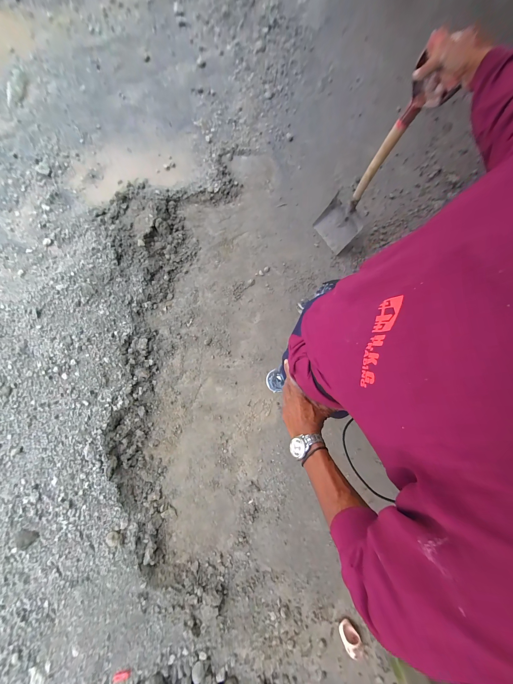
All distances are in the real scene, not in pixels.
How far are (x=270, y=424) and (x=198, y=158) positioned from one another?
1892 mm

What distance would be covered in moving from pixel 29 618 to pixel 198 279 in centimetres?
201.4

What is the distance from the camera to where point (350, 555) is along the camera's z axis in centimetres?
28.0

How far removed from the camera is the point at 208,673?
1.190m

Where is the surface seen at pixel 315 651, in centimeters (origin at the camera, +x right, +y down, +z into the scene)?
(30.1, 157.5, 121.1)

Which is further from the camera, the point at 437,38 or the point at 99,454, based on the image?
the point at 99,454

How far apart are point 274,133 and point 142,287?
150.6cm

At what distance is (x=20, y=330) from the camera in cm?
132.1

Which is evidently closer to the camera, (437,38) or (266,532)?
(437,38)

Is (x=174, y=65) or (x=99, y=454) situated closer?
(x=99, y=454)

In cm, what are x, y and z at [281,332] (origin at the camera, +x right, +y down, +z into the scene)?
(15.6, -6.0, 146.0)

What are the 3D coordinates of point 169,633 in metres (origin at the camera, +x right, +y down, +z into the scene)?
(-0.439, 1.475, 1.201)

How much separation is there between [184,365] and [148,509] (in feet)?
2.665

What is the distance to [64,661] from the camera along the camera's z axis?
3.781ft

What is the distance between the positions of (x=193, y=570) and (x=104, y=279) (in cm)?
170.5

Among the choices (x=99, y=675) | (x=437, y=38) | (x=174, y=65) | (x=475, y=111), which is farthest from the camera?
(x=174, y=65)

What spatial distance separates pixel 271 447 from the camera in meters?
1.331

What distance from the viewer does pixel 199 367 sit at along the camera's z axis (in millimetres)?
1447

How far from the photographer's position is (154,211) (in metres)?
1.536

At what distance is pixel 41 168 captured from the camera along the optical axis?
169.0 cm

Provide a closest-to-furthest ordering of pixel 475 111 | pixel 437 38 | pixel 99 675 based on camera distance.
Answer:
pixel 475 111 → pixel 437 38 → pixel 99 675

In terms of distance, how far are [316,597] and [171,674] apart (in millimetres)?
802

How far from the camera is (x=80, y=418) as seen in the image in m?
1.306
